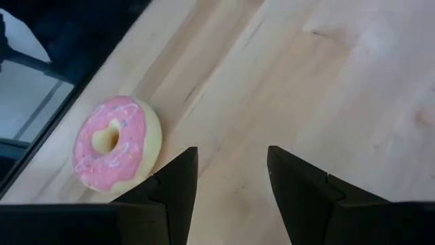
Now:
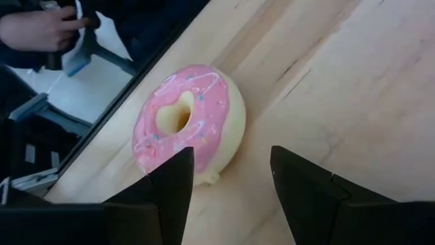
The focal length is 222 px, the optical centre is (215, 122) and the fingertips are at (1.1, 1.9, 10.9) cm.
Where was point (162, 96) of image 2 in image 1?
[95, 123]
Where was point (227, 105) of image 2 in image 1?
[144, 129]
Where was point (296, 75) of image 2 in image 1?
[196, 97]
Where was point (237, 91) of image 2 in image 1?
[154, 114]
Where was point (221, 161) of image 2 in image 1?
[145, 170]
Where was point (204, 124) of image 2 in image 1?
[129, 145]
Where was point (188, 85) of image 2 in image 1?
[115, 114]
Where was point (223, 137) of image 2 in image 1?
[144, 153]
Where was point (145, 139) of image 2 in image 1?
[84, 160]
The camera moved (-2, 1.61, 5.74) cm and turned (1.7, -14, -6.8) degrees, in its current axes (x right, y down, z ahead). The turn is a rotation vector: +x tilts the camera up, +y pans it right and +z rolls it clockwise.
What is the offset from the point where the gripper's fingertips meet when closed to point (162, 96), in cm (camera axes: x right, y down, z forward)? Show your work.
Same point in image 1: (95, 123)
Lens distortion: small
Without the rotation = (95, 123) rotated by (-1.7, 14, 6.8) degrees = (158, 119)
Parallax in y = 119 - 96 = 23 px
Pixels from centre = 119 - 122 = -3 px
Depth = (focal length × move down - pixels from centre × move ahead) / parallax = (222 × 1.61 - (-3) × 5.74) / 23 = (357.42 - (-17.22)) / 23 = 374.64 / 23 = 16.3 cm
Right of the camera = (x - centre x) × depth / focal length = (162 - 215) × 16.3 / 222 = -3.9 cm
Down from the camera = (y - centre y) × depth / focal length = (96 - 122) × 16.3 / 222 = -1.9 cm
Offset = (right, down, depth) - fingertips = (-3.9, -1.9, 16.3) - (1.1, 1.9, 10.9) = (-5.0, -3.8, 5.4) cm
Is that point where the fingertips would close? no
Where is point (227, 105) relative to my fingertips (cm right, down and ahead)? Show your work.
Same point in image 1: (144, 129)
Lens distortion: small
Without the rotation = (144, 129) rotated by (-1.7, 14, 6.8) degrees = (200, 130)
Parallax in x = 200 - 227 = -27 px
Pixels from centre = 200 - 215 = -15 px
Depth = (focal length × move right - pixels from centre × move ahead) / parallax = (222 × (-2) - (-15) × 5.74) / (-27) = (-444 - (-86.1)) / (-27) = -357.9 / (-27) = 13.3 cm
Right of the camera = (x - centre x) × depth / focal length = (227 - 215) × 13.3 / 222 = 0.7 cm
Down from the camera = (y - centre y) × depth / focal length = (105 - 122) × 13.3 / 222 = -1.0 cm
Offset = (right, down, depth) - fingertips = (0.7, -1.0, 13.3) - (1.1, 1.9, 10.9) = (-0.4, -2.9, 2.4) cm
Is that point where the fingertips would close? no
